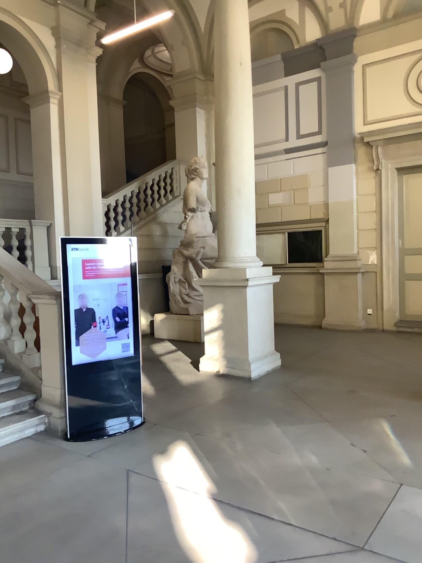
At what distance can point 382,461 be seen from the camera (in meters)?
3.46

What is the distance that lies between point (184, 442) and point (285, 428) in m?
0.93

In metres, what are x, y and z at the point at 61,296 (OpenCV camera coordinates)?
(-1.40, 0.20, 4.40)

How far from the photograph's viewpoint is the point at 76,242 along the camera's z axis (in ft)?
14.3

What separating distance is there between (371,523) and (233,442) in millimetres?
1433

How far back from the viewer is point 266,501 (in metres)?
2.97

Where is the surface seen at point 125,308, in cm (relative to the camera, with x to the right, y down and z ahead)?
(-83, 32, 458)

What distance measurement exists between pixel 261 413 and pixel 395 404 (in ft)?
4.46

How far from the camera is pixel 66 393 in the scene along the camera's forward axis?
13.9ft

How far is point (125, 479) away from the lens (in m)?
3.32

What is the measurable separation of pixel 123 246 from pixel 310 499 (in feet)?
9.14

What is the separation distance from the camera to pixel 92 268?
4.38 meters

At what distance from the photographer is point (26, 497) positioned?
312cm

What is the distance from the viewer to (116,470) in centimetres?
347

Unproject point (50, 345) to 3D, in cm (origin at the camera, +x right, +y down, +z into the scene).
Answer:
(-153, 67, 447)

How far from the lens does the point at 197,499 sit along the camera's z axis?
3025 millimetres
